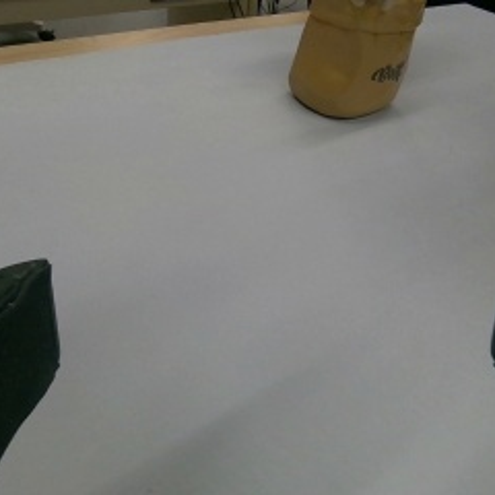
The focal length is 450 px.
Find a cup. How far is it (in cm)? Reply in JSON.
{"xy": [359, 31], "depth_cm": 28.2}
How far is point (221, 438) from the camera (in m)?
0.15
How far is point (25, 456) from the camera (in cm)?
13.7
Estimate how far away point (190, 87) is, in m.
0.34
